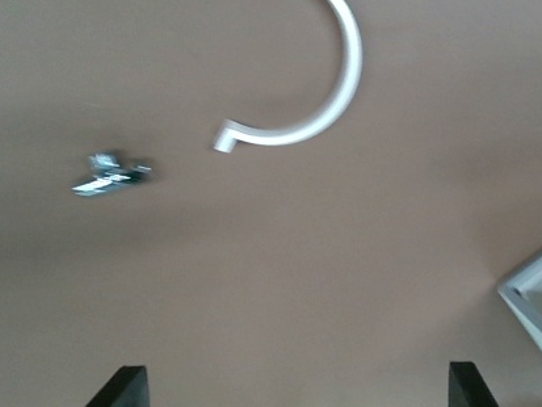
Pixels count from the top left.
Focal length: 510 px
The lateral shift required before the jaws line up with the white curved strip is eight centimetres to the left.
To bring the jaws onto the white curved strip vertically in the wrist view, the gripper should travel eight centimetres up.
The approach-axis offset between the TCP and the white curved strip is thirty-one centimetres.
